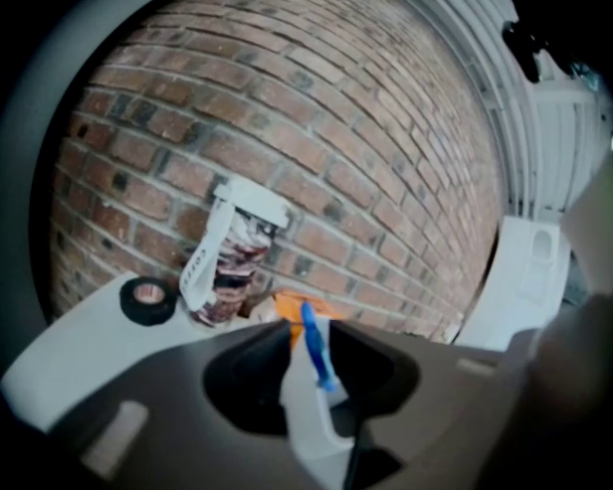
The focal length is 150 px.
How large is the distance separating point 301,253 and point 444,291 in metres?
0.683

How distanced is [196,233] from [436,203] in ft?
1.852

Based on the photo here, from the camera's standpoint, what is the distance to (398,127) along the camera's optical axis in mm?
252

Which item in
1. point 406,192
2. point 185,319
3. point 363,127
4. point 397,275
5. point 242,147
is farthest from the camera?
point 397,275

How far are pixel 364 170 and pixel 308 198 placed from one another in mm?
123

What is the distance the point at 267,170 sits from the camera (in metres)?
0.204

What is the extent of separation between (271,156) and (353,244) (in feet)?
0.683

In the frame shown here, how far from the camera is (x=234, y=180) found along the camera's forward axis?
0.443ft

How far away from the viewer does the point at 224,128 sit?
17.0 cm

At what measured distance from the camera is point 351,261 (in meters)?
0.288

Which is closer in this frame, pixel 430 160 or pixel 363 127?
pixel 363 127

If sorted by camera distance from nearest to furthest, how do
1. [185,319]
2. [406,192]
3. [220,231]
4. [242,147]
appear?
[220,231] → [185,319] → [242,147] → [406,192]

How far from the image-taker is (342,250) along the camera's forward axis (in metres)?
0.275

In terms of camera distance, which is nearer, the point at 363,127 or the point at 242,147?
the point at 242,147

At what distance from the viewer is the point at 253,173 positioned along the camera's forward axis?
0.656 feet

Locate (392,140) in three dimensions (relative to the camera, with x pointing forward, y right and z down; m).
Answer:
(0.255, 0.181, -0.223)

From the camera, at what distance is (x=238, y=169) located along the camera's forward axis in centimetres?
19.2

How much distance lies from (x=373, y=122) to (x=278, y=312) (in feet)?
1.221

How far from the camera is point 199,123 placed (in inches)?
6.14

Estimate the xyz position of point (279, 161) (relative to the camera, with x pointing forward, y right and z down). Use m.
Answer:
(0.206, -0.041, -0.125)

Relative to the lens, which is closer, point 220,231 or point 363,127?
point 220,231

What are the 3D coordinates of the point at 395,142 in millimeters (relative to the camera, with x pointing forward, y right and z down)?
(258, 190, -222)

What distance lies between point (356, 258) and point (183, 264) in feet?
1.006
